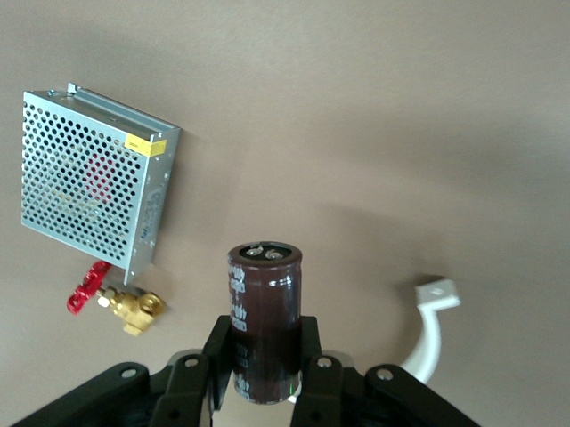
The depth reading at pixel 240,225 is twenty-eight centimetres.
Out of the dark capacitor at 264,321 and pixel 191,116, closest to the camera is the dark capacitor at 264,321.
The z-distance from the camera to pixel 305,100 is twenty-four centimetres.
